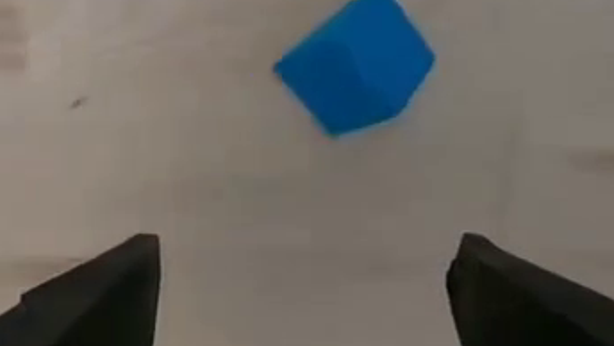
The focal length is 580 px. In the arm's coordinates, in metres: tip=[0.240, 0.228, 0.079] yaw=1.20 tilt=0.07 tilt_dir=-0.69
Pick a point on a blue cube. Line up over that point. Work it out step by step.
Blue cube: at (356, 57)
Going straight down, the gripper lands at: (293, 109)
Offset right in the image ≈ 0.018 m
Offset up in the image ≈ 0.018 m
Image right, in the arm's axes = (cos(yaw), sin(yaw)) = (cos(1.20), sin(1.20)) = (0.362, 0.932)
Image up, in the arm's axes = (-sin(yaw), cos(yaw)) = (-0.932, 0.362)
Move = offset right × image right + offset up × image up = 0.018 × (0.362, 0.932) + 0.018 × (-0.932, 0.362) = (-0.010, 0.023) m
Goal = tip + move = (0.240, 0.228) + (-0.010, 0.023) = (0.230, 0.251) m
Length of the move = √((-0.010)² + 0.023²) = 0.025 m
Already lined up (within 0.02 m)? 0.025 ≥ 0.02, so no
